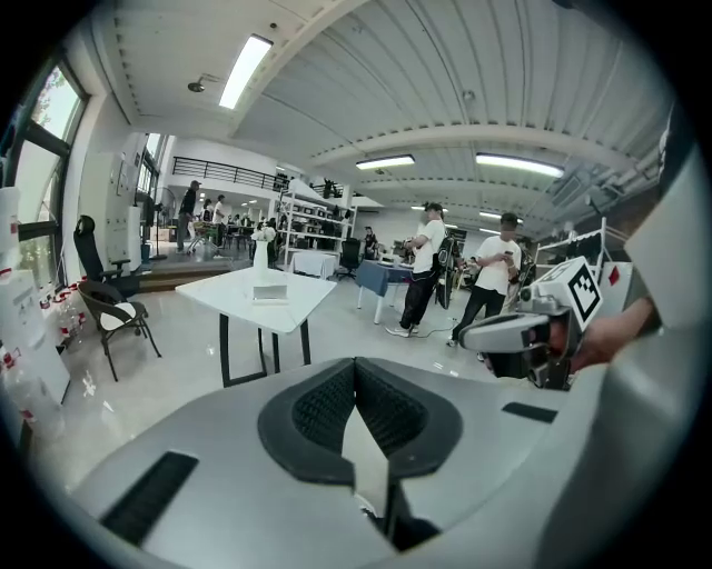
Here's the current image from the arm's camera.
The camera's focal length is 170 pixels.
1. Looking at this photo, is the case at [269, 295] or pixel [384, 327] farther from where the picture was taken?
pixel [384, 327]
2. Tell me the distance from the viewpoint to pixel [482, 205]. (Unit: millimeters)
4329 millimeters
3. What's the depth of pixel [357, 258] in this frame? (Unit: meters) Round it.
4.47 meters
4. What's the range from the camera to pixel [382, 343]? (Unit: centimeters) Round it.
185 centimeters
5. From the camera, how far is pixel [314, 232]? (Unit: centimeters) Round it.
404 centimeters
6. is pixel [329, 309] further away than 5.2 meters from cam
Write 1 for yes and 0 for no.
0
